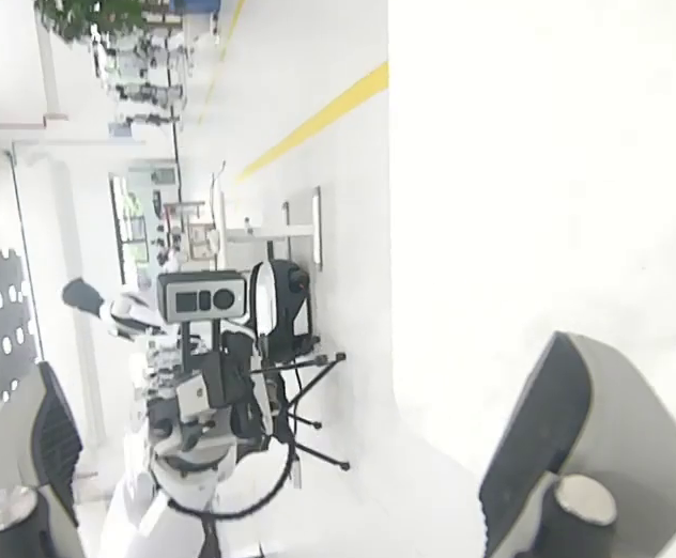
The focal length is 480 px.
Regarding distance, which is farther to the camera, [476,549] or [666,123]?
[476,549]

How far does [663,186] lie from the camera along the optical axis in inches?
11.05

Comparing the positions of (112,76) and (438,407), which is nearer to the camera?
(438,407)

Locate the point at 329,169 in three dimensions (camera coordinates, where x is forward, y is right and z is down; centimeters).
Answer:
(264.5, -6.6, -56.5)

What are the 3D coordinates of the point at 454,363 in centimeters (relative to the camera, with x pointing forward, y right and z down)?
(46.1, 10.7, 8.4)

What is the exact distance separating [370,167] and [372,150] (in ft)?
0.234

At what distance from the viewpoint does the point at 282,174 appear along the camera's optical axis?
11.424 feet

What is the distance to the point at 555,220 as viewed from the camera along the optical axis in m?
0.348

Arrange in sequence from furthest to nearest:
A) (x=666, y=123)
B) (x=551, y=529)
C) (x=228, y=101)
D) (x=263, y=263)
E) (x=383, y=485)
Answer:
(x=228, y=101) > (x=263, y=263) > (x=383, y=485) > (x=666, y=123) > (x=551, y=529)

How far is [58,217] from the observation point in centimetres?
615.6

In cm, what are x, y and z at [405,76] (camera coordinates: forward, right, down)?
(53.5, 6.5, -20.6)

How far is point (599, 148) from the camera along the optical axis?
0.316 m

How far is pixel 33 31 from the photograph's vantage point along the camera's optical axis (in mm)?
5913

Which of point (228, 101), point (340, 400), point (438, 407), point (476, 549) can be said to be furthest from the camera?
point (228, 101)

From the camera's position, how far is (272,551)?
4.470 m

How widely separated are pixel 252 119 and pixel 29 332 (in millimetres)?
4464

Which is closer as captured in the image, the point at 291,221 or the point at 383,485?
the point at 383,485

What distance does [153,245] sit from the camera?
6.098 meters

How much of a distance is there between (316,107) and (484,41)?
2475mm

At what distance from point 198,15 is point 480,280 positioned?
578.1cm

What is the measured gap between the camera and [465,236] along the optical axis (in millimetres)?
441

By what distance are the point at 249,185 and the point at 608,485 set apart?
4.412m

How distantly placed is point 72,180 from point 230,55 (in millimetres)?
3064
